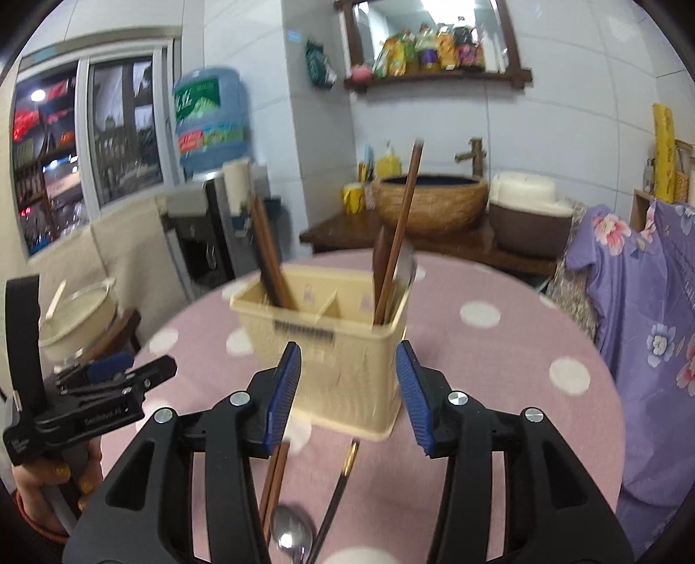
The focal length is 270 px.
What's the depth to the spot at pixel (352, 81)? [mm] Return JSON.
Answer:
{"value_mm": 893}
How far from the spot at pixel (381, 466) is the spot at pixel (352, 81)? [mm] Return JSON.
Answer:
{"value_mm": 1217}
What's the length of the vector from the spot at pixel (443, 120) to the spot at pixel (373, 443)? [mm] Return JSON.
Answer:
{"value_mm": 1082}
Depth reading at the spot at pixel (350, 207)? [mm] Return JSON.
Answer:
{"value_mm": 1063}
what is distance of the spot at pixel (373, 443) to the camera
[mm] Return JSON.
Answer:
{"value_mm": 238}
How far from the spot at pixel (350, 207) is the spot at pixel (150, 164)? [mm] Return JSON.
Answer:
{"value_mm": 893}
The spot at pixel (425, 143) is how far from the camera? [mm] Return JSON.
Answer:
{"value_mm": 962}
